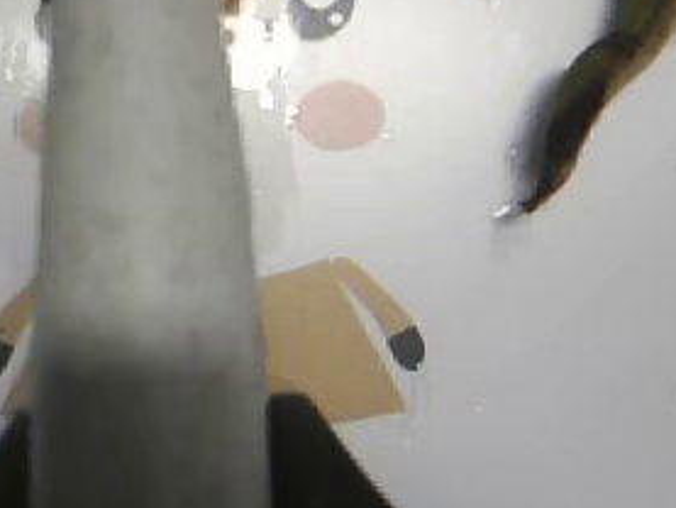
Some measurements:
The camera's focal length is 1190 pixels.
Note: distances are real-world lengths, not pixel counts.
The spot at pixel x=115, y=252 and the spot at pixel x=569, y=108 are 10.4 cm apart.
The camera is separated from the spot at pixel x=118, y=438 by 8.4 cm.
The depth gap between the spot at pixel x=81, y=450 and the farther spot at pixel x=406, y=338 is 10.1 cm.
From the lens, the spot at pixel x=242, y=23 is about 18.4 cm away.
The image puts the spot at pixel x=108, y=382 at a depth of 8.5 cm.
